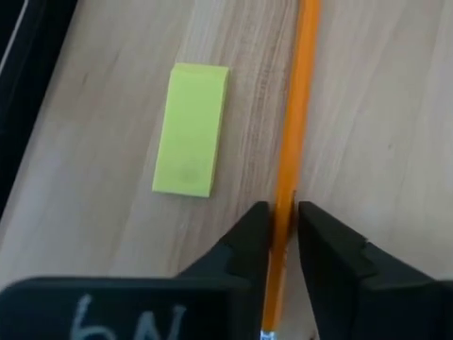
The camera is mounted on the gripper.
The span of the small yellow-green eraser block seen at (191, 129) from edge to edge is 2 centimeters.
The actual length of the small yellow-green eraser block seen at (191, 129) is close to 4 centimeters.
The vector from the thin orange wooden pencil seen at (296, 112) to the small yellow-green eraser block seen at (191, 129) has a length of 4 centimeters.
